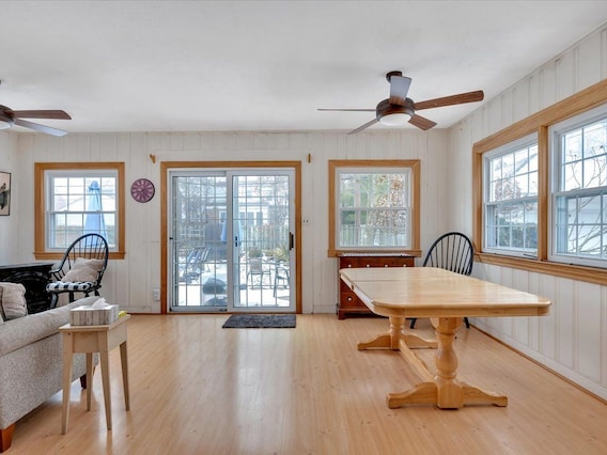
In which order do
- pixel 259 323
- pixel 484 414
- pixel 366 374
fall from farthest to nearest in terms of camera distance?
1. pixel 259 323
2. pixel 366 374
3. pixel 484 414

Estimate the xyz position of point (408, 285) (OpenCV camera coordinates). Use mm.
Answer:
(762, 422, 2475)

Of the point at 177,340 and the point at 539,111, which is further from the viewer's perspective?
the point at 177,340

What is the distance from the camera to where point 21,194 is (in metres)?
4.63

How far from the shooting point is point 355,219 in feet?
15.5

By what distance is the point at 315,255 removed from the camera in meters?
4.68

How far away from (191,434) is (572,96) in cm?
347

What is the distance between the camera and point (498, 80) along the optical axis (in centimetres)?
316

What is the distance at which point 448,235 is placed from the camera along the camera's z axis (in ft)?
14.1

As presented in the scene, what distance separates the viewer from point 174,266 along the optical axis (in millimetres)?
4718

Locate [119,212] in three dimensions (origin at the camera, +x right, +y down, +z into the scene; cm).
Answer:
(-254, -21, 464)

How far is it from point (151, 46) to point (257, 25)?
0.85 metres

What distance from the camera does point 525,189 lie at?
3298 mm

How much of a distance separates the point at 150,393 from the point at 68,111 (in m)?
3.27

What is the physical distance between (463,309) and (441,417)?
772mm

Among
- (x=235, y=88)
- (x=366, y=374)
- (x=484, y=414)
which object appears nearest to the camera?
(x=484, y=414)

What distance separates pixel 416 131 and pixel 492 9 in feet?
8.58

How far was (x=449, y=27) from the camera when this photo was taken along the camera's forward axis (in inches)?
90.4

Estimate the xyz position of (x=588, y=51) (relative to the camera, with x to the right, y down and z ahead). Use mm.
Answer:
(2010, -1241, 2431)

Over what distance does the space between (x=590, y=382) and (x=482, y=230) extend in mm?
1860

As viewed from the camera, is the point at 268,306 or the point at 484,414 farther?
the point at 268,306

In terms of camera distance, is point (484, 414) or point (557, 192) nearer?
point (484, 414)

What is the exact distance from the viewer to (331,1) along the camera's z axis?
6.63 feet
